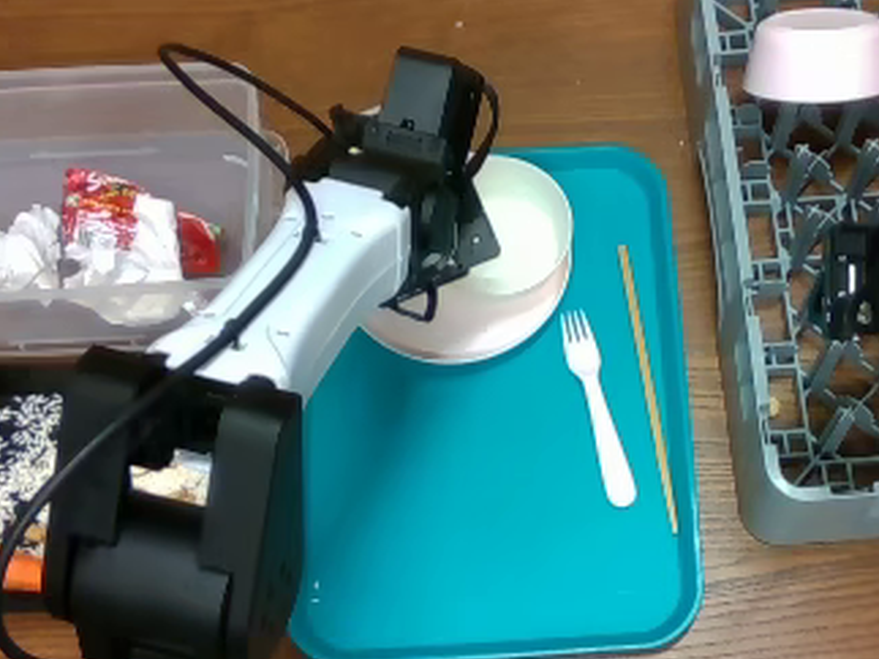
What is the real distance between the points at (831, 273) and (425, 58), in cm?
26.7
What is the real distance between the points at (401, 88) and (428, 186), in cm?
9.0
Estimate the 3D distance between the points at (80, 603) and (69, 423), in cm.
7.6
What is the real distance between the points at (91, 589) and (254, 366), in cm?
11.3
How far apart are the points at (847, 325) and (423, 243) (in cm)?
24.6
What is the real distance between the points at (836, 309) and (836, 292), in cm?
1.0
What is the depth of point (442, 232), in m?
0.702
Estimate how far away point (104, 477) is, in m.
0.501
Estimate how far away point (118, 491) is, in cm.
50.1
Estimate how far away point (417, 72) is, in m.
0.728
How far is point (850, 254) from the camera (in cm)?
71.5
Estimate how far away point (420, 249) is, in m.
0.686
